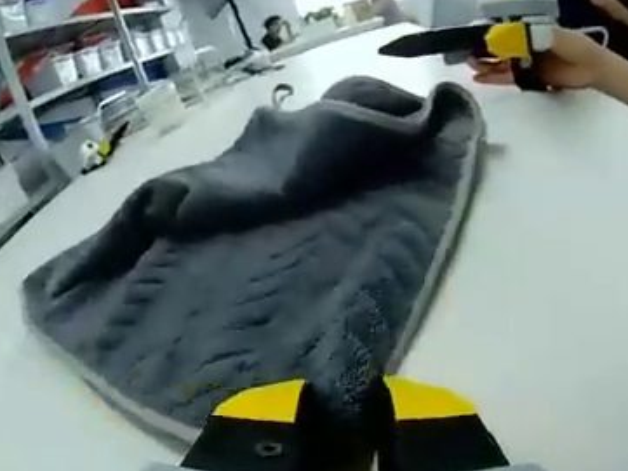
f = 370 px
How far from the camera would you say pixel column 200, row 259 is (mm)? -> 225
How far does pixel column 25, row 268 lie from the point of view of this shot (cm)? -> 44.8
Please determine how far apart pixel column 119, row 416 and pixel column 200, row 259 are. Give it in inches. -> 4.3
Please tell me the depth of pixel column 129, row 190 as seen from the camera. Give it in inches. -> 21.2
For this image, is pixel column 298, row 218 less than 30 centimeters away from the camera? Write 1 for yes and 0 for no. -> 1
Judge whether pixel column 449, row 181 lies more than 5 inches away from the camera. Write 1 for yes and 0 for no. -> 1
